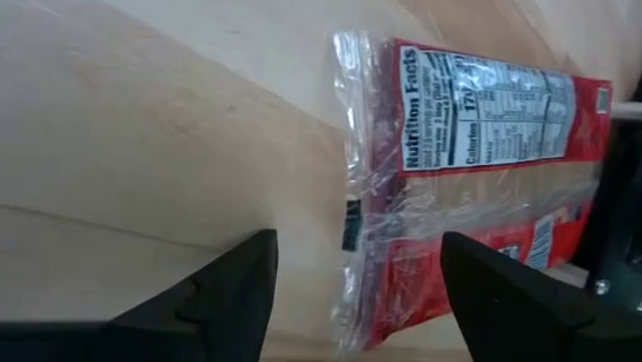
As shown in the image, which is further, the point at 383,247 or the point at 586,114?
the point at 586,114

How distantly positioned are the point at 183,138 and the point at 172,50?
20 millimetres

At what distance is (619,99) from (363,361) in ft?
0.76

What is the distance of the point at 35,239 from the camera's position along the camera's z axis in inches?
3.04

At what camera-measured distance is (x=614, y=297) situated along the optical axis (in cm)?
22.4

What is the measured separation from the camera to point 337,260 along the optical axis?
12.7cm

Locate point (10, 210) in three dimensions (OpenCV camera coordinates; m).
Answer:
(-0.060, 0.006, 0.074)

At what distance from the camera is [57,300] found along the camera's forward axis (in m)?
0.08

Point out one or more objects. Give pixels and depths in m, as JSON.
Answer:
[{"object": "packet", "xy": [465, 204], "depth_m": 0.144}]

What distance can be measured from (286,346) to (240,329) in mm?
53

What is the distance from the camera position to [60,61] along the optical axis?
7.3 cm

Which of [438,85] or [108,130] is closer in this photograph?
[108,130]

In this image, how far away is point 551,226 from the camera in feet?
0.61

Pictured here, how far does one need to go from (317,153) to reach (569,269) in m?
0.20

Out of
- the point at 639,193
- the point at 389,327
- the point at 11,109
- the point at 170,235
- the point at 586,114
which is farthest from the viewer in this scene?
the point at 639,193

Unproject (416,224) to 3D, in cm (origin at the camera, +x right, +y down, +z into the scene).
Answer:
(3.3, 1.5, 13.4)

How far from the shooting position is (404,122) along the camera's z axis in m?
0.12

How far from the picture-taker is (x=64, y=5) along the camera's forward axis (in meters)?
0.07
